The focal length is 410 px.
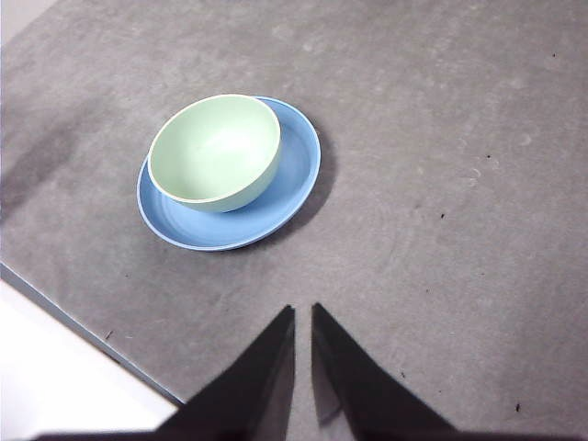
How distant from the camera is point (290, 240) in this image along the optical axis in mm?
400

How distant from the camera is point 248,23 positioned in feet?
1.948

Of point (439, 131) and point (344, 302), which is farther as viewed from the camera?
point (439, 131)

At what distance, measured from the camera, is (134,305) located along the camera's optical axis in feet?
1.304

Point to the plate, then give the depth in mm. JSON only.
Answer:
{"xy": [296, 175], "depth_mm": 431}

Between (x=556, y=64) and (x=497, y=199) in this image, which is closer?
(x=497, y=199)

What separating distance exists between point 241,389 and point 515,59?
506 mm

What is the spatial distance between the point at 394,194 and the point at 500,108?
0.492 feet

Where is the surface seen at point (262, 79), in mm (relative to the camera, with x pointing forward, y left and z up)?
(528, 50, 178)

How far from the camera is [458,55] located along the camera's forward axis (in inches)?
19.02

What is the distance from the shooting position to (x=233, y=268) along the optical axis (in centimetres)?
39.7

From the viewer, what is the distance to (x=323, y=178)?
1.412ft

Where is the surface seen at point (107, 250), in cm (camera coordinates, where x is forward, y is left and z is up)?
(43.8, 20.4, -3.3)

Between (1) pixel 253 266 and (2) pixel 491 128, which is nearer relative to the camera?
(1) pixel 253 266

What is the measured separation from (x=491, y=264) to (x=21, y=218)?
504 millimetres

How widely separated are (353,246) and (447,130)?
0.537 ft

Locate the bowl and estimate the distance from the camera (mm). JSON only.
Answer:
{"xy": [214, 152], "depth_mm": 456}

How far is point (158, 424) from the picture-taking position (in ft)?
1.112

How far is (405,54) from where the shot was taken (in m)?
0.501
